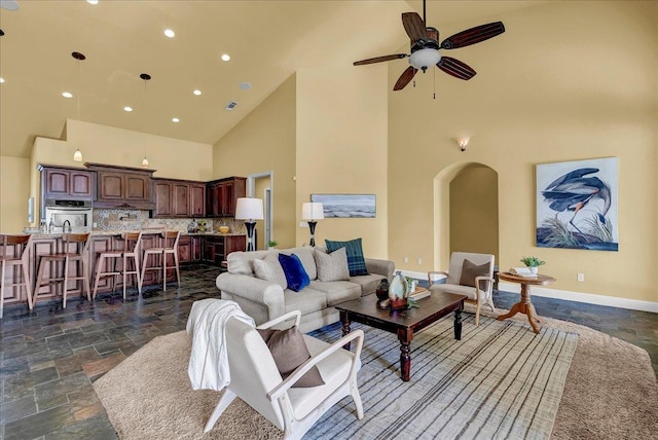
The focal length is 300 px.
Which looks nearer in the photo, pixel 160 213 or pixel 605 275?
pixel 605 275

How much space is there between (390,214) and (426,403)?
504cm

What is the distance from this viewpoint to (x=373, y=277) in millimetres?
4043

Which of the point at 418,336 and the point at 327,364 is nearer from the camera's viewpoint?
the point at 327,364

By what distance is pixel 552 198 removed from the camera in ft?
15.8

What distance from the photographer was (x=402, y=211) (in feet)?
21.9

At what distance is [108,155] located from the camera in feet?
24.2

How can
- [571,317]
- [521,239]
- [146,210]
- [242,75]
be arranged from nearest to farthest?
1. [571,317]
2. [521,239]
3. [242,75]
4. [146,210]

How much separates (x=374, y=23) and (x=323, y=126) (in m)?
2.12

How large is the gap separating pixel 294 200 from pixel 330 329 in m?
3.49

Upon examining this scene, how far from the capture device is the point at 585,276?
4621mm

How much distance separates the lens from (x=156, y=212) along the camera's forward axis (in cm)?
790

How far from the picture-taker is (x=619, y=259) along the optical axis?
4.37 m

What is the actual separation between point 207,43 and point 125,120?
136 inches

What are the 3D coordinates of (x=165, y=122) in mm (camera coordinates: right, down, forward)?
(-4129, -2446, 7629)

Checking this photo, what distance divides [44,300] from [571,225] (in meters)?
7.92

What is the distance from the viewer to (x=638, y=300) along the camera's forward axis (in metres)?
4.24

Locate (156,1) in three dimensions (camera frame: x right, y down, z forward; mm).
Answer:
(-2504, -3177, 4406)

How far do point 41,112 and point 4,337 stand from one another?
5.50 m

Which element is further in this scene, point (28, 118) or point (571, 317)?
point (28, 118)

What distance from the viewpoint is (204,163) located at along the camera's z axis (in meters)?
9.06

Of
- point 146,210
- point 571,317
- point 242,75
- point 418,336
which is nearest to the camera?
point 418,336

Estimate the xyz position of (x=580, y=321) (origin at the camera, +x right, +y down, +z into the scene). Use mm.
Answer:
(3144, 1266, 3789)
